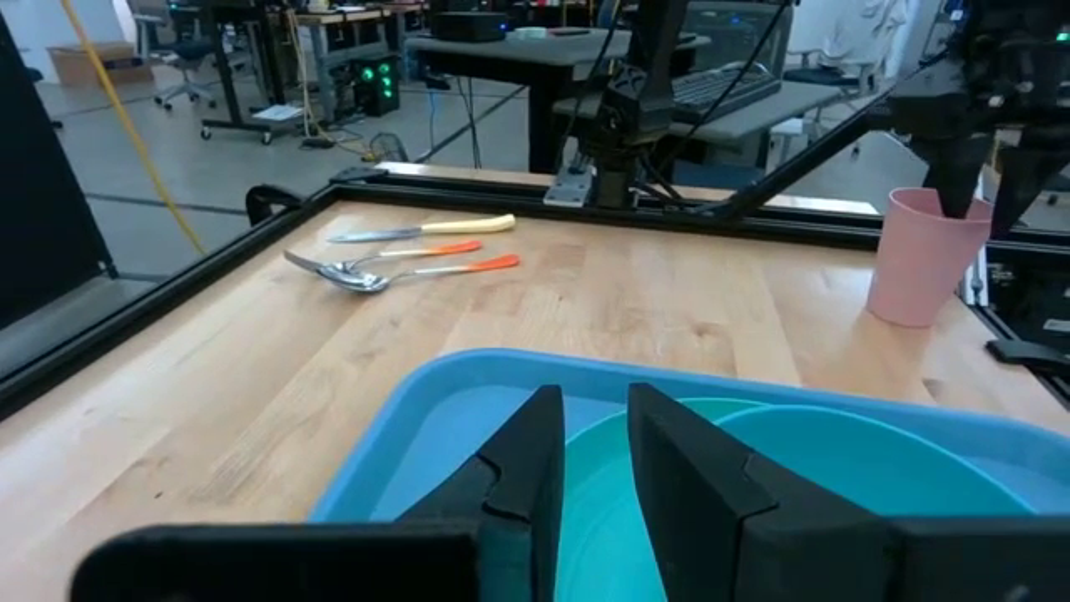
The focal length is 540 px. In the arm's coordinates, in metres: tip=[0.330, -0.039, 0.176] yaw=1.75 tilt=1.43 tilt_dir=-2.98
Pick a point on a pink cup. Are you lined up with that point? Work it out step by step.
Pink cup: at (923, 256)
Spot straight below the gripper: below the image
Gap right in the image ≈ 0.307 m
Gap up in the image ≈ 0.313 m
Image right, in the arm's axes = (cos(yaw), sin(yaw)) = (cos(1.75), sin(1.75)) = (-0.178, 0.984)
Image up, in the arm's axes = (-sin(yaw), cos(yaw)) = (-0.984, -0.178)
Move = gap right × image right + gap up × image up = 0.307 × (-0.178, 0.984) + 0.313 × (-0.984, -0.178) = (-0.363, 0.246) m
Target = tip + move = (0.330, -0.039) + (-0.363, 0.246) = (-0.033, 0.207) m
Length of the move = √((-0.363)² + 0.246²) = 0.439 m
Lined up (within 0.02 m)? 0.439 ≥ 0.02, so no
